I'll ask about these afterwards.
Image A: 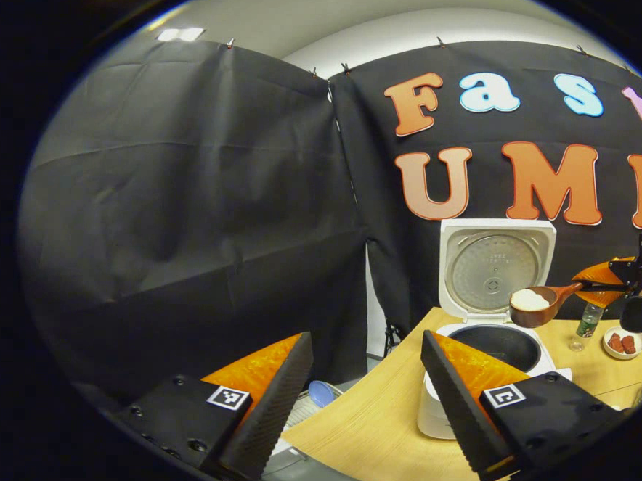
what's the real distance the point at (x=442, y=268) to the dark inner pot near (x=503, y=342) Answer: Roughly 251 mm
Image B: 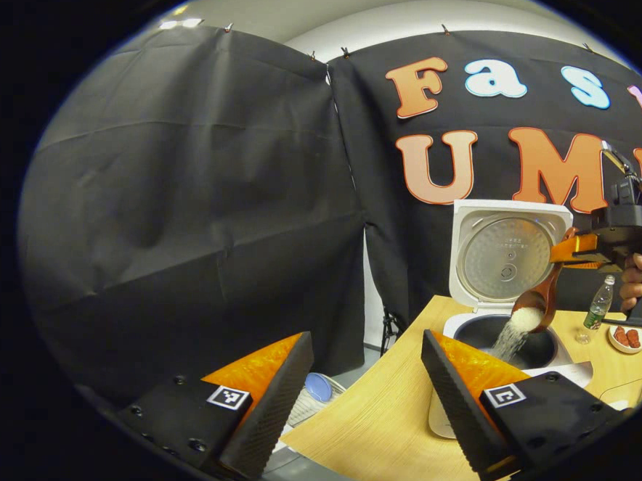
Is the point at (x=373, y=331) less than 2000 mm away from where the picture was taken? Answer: Yes
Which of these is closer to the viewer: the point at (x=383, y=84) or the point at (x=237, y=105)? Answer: The point at (x=237, y=105)
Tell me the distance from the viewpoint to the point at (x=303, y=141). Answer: Roughly 816 mm
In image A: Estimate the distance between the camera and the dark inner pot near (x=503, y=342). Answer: Roughly 342 mm
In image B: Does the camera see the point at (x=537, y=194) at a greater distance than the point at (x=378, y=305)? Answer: No
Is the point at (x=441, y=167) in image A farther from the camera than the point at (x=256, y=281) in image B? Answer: Yes
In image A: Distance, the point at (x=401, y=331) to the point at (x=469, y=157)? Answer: Roughly 1081 mm
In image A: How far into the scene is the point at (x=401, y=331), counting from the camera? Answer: Roughly 1177 mm
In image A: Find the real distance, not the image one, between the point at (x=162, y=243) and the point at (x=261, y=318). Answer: Roughly 398 mm
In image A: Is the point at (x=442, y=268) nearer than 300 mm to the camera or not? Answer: No
